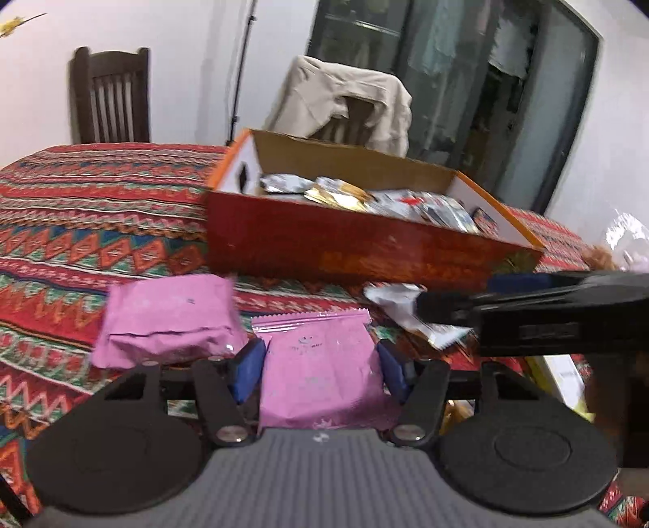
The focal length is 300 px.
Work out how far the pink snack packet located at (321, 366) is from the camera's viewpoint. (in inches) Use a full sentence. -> The distance from the camera to the pink snack packet located at (321, 366) is 5.1 inches.
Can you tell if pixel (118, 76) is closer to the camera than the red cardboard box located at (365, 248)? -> Nope.
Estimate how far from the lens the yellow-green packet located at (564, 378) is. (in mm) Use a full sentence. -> Along the camera's viewing axis, the yellow-green packet located at (564, 378) is 174 millimeters out.
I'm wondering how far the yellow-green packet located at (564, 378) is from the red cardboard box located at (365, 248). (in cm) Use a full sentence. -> The actual distance between the red cardboard box located at (365, 248) and the yellow-green packet located at (564, 378) is close to 20.0 centimeters.
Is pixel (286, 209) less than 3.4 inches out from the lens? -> Nope.
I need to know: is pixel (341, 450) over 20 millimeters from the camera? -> Yep.
